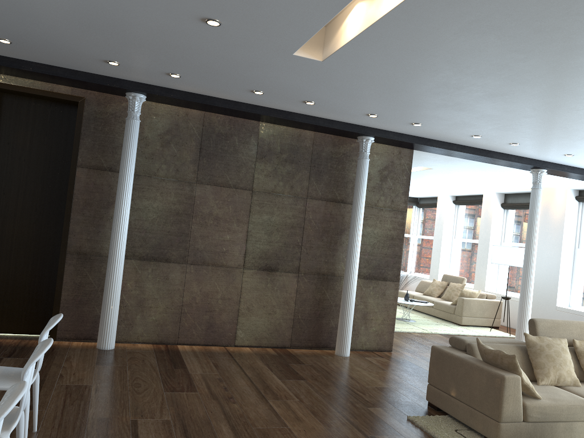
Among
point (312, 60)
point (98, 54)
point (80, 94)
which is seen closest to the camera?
point (312, 60)

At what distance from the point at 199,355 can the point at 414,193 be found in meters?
9.66

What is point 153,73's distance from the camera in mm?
5214

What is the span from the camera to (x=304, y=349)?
6715 millimetres

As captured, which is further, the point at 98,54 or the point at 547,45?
the point at 98,54

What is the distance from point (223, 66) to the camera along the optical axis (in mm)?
4710

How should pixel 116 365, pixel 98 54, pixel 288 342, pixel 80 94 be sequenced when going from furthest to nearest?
1. pixel 288 342
2. pixel 80 94
3. pixel 116 365
4. pixel 98 54

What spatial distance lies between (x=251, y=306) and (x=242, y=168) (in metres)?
1.77

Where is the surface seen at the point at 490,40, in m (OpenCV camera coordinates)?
(1.36, -1.23, 3.47)

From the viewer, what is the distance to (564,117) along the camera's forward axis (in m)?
5.13

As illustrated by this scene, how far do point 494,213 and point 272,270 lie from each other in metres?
7.33

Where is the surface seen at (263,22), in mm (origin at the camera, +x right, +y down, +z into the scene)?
(-201, -1401, 3605)

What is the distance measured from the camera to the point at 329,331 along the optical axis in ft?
22.5

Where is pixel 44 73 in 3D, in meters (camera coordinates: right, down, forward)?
(-2.60, -1.52, 5.31)

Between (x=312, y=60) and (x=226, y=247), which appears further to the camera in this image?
(x=226, y=247)

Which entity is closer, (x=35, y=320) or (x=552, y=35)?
(x=552, y=35)

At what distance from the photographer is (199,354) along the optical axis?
5889mm

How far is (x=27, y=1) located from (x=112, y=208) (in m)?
2.68

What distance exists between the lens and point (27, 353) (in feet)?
17.0

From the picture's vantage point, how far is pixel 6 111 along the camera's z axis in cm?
578

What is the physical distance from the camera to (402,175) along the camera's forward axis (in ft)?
23.6

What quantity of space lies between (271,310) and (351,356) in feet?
3.99

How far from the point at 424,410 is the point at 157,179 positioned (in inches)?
154
